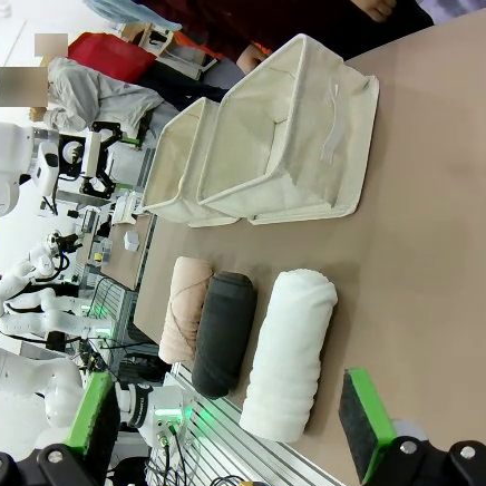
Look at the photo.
Say the depth of the dark grey towel seen at (223, 332). Tell me briefly. I'd say 63.3 cm.
Figure out the length of the dark grey towel seen at (223, 332). Tell me briefly. Probably 21.1 cm.
will need to grip the dark grey towel seen at (223, 332), how wide is it
Tell me briefly. It's about 8.3 cm across.
Which has the larger distance to the camera, the cream towel seen at (183, 307) or the white towel seen at (291, 351)? Tell me briefly. The cream towel sits farther back.
